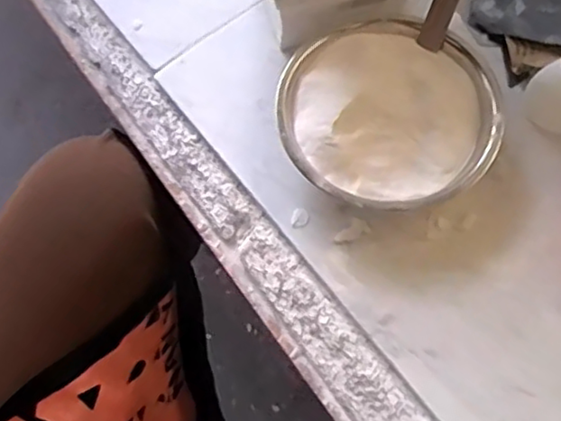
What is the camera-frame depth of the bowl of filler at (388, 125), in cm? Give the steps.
Edges: (276, 113), (503, 113)
True span across the line of sight ≈ 16.2 cm
Apparent span = 503 - 276 = 227 px
Focal length ≈ 650 px
Depth = focal length * true span / apparent span = 650 * 16.2 / 227 = 46.4 cm
